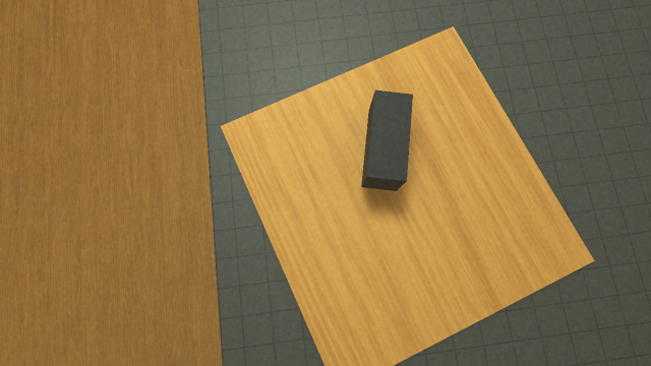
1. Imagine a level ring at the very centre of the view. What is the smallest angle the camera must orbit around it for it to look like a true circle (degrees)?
12
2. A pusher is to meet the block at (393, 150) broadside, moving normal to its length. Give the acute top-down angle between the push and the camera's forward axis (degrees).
83
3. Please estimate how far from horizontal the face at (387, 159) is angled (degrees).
0
